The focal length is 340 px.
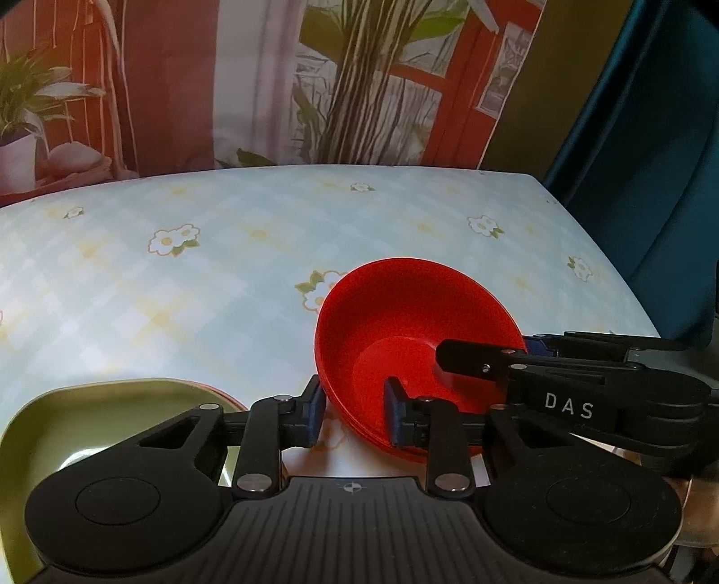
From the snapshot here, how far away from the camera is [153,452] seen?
0.06 m

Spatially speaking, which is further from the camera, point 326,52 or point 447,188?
point 447,188

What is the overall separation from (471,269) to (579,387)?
20.8cm

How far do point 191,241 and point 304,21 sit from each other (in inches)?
10.62

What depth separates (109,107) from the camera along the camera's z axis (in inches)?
10.76

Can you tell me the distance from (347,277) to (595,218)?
1.607 feet

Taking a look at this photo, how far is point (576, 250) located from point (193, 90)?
516 millimetres

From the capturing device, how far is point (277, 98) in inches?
13.45

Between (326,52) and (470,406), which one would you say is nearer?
(470,406)

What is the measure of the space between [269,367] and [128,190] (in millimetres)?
257

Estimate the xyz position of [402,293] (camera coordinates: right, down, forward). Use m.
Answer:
(0.030, -0.006, 0.201)

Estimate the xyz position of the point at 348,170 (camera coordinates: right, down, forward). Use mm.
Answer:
(-5, -153, 367)

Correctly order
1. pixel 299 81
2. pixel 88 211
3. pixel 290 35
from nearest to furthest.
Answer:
pixel 88 211
pixel 290 35
pixel 299 81

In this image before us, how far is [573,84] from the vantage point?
41.4 centimetres

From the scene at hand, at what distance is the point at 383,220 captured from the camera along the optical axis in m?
0.31

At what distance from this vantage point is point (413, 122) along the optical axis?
1.295 feet

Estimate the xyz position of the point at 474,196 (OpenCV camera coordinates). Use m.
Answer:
(0.152, -0.135, 0.387)

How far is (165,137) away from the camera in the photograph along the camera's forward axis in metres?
0.34

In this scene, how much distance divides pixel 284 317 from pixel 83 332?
151 mm

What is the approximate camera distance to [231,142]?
374 mm

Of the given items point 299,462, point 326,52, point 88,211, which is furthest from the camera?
point 326,52

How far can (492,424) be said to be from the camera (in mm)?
83

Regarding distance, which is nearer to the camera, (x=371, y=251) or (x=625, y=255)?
(x=371, y=251)
